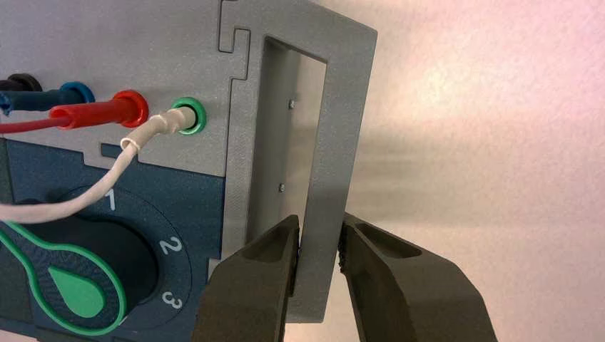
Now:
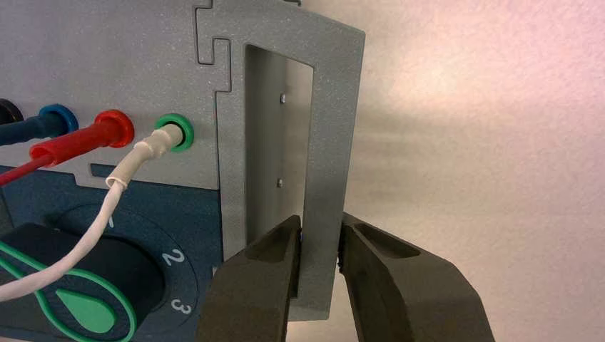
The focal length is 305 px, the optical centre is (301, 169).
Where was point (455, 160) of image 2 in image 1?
hidden
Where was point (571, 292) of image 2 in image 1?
out of view
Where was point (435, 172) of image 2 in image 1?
hidden
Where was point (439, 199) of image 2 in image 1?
hidden
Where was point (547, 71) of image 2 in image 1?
[473, 188]
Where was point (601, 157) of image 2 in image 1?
[534, 255]
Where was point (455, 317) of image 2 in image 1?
on the gripper
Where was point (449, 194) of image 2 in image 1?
hidden
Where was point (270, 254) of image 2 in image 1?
on the gripper
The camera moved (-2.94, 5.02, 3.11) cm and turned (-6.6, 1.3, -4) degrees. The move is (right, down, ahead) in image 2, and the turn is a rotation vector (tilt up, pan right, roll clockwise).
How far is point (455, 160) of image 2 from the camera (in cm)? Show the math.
In image 1: hidden, so can't triangulate
Depth: about 18.8 cm
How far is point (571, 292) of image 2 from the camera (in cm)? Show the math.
In image 1: out of view, so can't triangulate
Depth: about 20.8 cm
